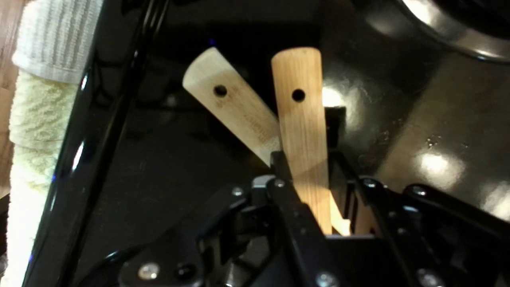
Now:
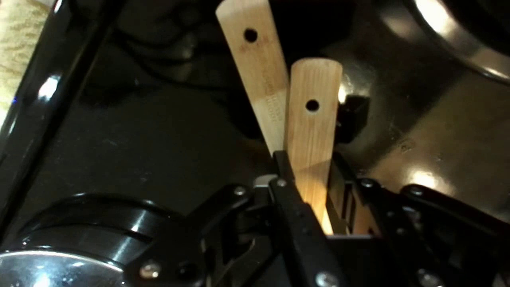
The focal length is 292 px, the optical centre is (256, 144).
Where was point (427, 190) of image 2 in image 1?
on the gripper
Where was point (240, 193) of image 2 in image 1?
on the gripper
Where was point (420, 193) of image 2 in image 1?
on the gripper
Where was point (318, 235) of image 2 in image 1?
on the gripper
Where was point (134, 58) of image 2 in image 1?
[160, 116]
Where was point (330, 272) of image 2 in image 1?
on the gripper
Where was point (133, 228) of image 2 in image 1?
hidden
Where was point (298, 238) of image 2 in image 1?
on the gripper
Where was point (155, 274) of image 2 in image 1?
on the gripper
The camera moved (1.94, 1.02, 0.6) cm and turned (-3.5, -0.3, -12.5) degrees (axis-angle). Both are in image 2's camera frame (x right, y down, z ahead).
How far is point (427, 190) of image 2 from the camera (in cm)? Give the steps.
Match in image 1: it moves with the camera, so can't triangulate
Estimated depth: about 12.0 cm
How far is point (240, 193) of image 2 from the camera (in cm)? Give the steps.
Match in image 1: it moves with the camera, so can't triangulate
Estimated depth: about 11.8 cm
